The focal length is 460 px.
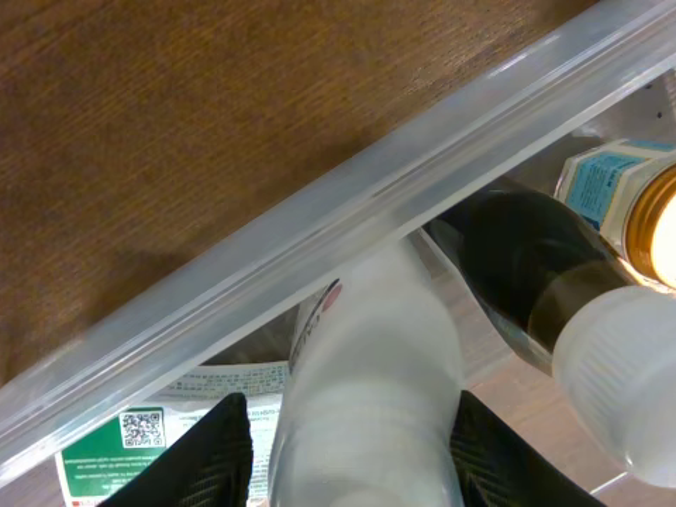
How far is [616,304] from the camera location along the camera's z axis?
0.079 m

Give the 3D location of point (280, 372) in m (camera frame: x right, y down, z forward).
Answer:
(-0.020, 0.043, 0.166)

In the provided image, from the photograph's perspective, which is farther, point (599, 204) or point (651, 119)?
point (651, 119)

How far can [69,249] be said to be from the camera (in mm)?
166

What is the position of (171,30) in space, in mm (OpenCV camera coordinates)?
(-53, -71, 147)

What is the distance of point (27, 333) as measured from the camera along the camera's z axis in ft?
0.571

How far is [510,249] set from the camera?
107mm

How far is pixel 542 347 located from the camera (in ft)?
0.299

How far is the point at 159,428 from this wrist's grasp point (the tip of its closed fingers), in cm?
8.3

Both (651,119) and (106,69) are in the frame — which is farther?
(651,119)

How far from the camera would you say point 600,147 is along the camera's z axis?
0.165 metres

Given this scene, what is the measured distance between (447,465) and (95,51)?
0.156 m

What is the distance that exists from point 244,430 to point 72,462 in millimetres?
93

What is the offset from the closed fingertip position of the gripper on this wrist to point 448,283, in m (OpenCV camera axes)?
(0.043, -0.022, 0.091)

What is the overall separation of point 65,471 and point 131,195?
0.305 ft

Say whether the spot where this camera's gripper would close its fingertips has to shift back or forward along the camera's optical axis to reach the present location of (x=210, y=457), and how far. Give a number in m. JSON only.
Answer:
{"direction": "back", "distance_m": 0.024}

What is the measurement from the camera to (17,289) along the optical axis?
0.169m

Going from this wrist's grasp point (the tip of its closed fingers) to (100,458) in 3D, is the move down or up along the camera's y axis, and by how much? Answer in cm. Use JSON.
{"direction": "down", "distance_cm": 3.2}

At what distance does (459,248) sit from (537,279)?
0.030 m

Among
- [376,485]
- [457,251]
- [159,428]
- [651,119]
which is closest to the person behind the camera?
[376,485]

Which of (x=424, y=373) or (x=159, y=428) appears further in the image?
(x=159, y=428)

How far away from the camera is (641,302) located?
0.252 feet

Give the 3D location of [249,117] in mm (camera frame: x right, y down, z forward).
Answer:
(-30, -46, 158)

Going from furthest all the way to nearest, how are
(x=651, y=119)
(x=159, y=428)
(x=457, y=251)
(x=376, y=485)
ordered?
(x=651, y=119) → (x=159, y=428) → (x=457, y=251) → (x=376, y=485)

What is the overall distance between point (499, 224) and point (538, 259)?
1.7cm

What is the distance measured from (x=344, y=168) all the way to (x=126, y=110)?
75mm

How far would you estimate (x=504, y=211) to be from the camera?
115mm
